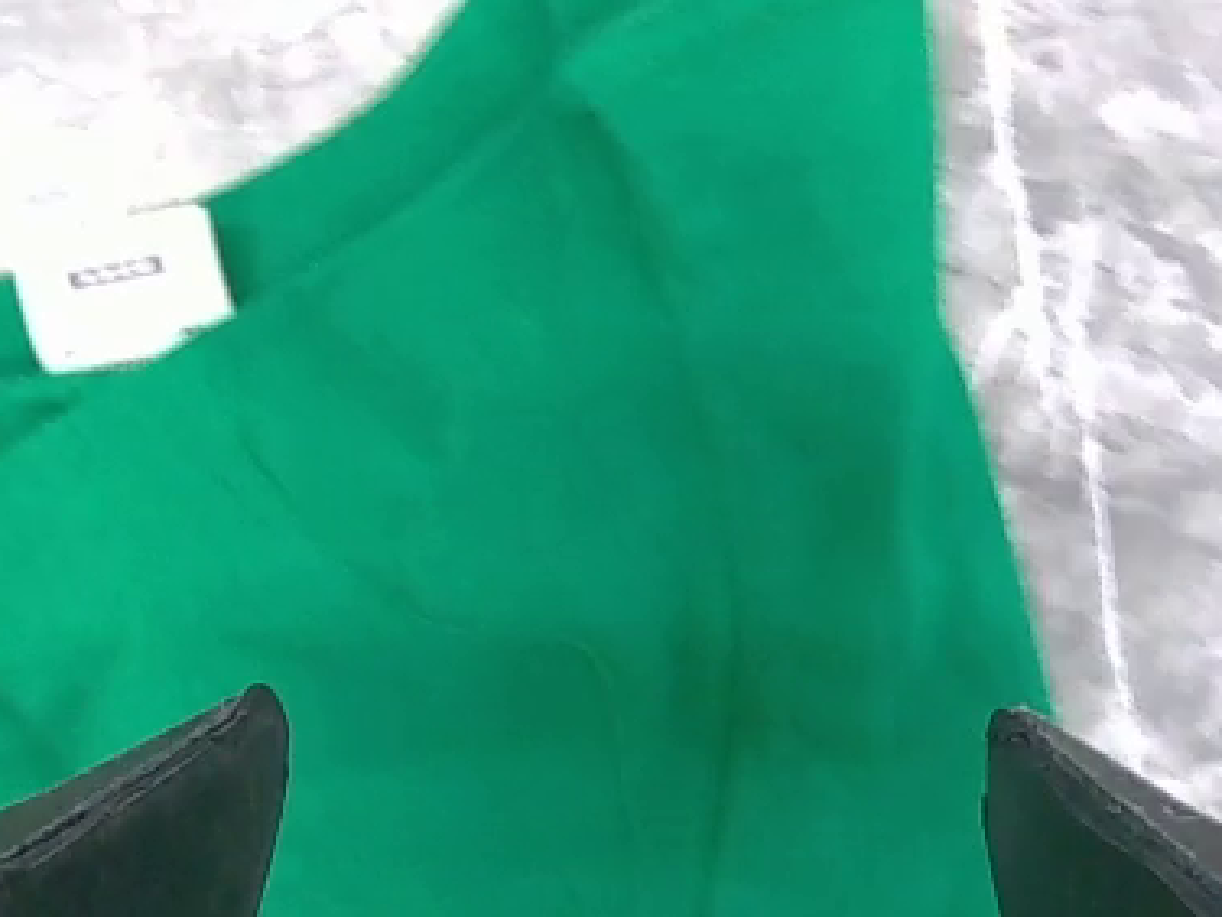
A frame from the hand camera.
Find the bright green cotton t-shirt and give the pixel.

(622, 443)

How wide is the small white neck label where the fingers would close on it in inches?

1.3

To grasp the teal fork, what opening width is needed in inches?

Not in frame.

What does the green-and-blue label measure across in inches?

No green-and-blue label visible.

